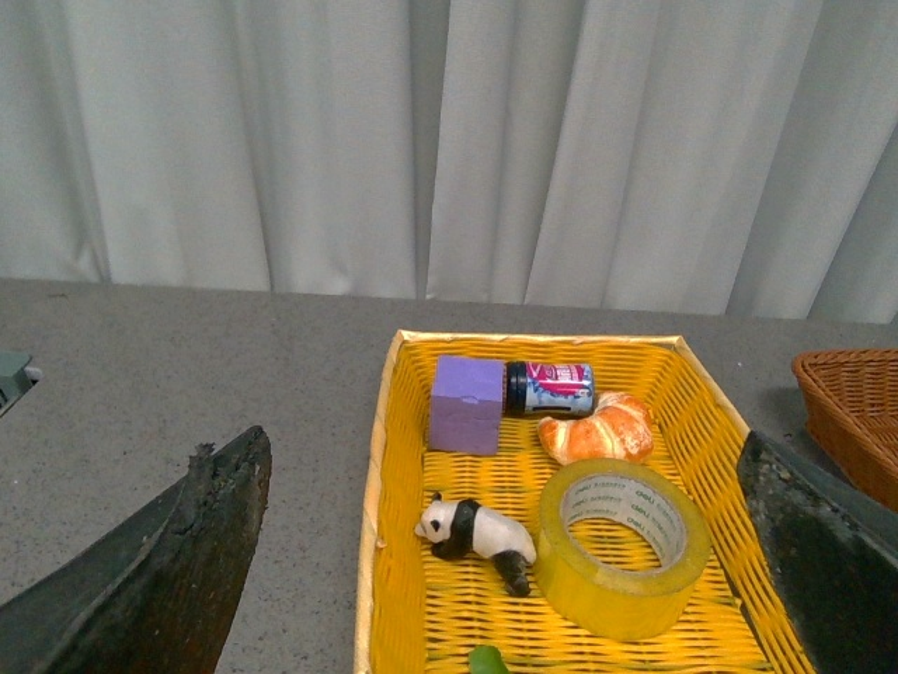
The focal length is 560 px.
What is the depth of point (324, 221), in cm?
66.8
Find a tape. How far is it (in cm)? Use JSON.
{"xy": [622, 604], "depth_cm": 32.9}
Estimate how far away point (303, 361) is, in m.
0.58
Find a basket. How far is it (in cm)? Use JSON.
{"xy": [425, 610], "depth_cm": 35.6}
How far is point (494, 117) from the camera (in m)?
0.58
